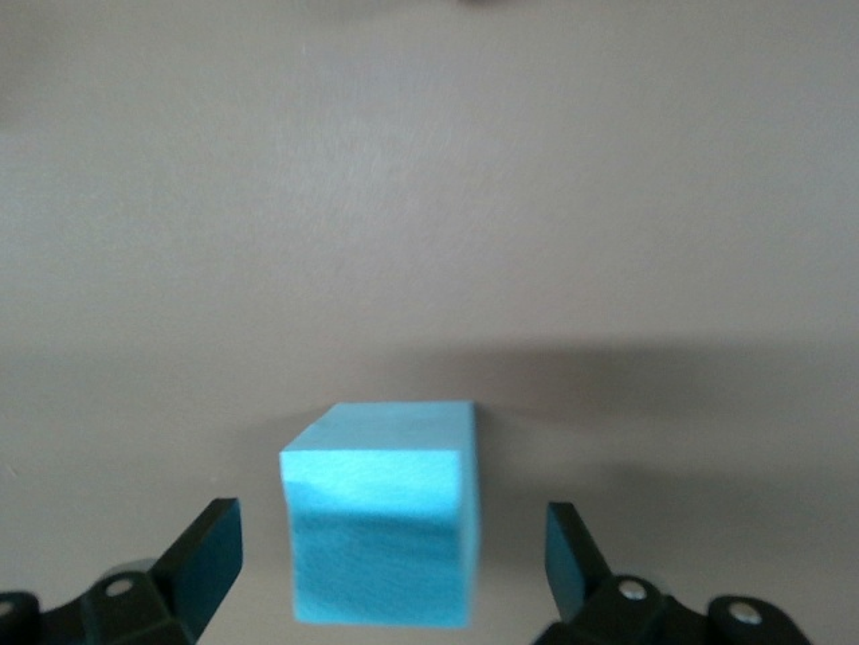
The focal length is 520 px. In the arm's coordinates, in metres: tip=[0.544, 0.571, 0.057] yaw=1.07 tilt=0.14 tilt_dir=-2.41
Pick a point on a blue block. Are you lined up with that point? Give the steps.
Blue block: at (380, 477)
Spot straight below the gripper: (401, 507)
Offset right in the image ≈ -0.007 m
Offset up in the image ≈ 0.010 m
Image right, in the arm's axes = (cos(yaw), sin(yaw)) = (cos(1.07), sin(1.07)) = (0.480, 0.877)
Image up, in the arm's axes = (-sin(yaw), cos(yaw)) = (-0.877, 0.480)
Move = offset right × image right + offset up × image up = -0.007 × (0.480, 0.877) + 0.010 × (-0.877, 0.480) = (-0.012, -0.001) m
Goal = tip + move = (0.544, 0.571) + (-0.012, -0.001) = (0.532, 0.570) m
Length of the move = √((-0.012)² + (-0.001)²) = 0.012 m
Lined up (within 0.02 m)? 0.012 < 0.02, so yes
